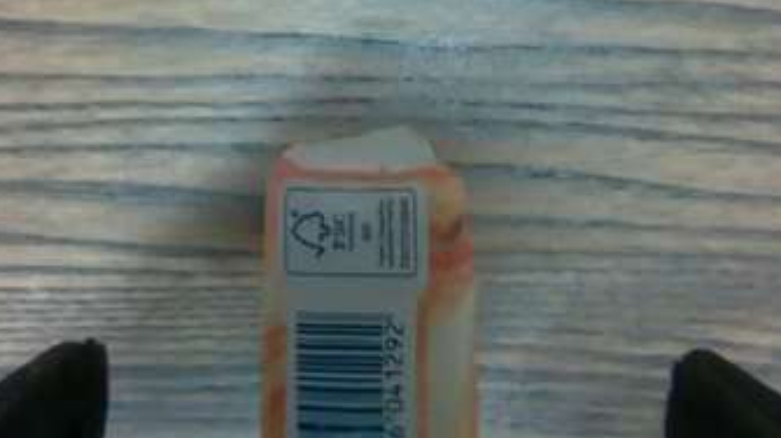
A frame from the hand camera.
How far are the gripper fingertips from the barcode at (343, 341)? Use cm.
1.0
